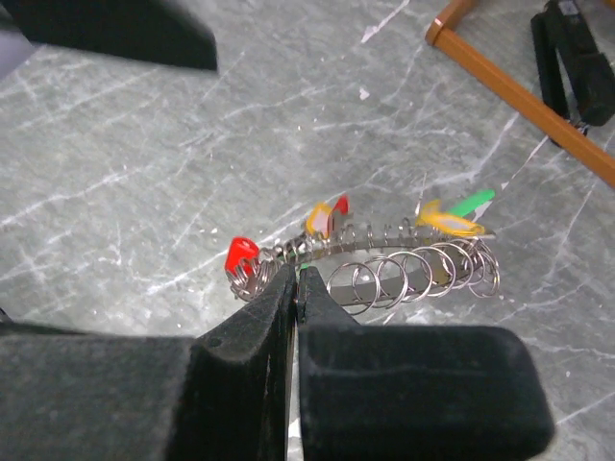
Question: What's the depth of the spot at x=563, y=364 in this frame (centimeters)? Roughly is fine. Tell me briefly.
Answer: The spot at x=563, y=364 lies at roughly 36 cm from the camera.

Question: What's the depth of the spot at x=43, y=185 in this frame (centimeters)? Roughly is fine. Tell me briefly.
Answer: The spot at x=43, y=185 lies at roughly 41 cm from the camera.

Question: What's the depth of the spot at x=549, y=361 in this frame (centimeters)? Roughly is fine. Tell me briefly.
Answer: The spot at x=549, y=361 lies at roughly 36 cm from the camera.

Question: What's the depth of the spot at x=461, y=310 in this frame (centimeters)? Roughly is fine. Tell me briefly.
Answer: The spot at x=461, y=310 lies at roughly 38 cm from the camera.

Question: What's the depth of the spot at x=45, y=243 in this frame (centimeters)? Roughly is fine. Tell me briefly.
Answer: The spot at x=45, y=243 lies at roughly 40 cm from the camera.

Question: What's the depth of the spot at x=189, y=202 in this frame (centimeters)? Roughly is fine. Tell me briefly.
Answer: The spot at x=189, y=202 lies at roughly 40 cm from the camera.

